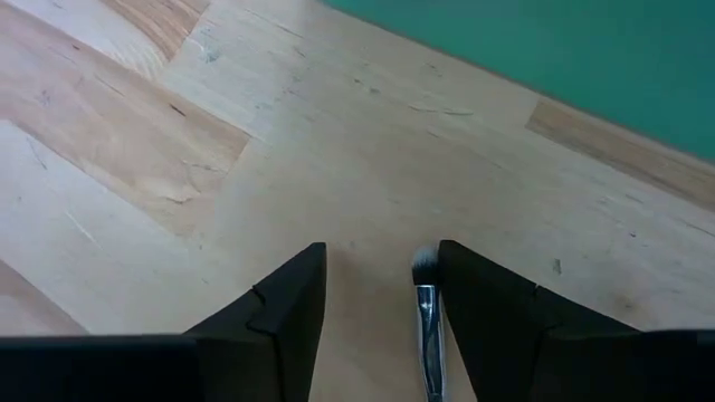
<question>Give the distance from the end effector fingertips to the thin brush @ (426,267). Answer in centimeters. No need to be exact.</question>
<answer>1 cm</answer>
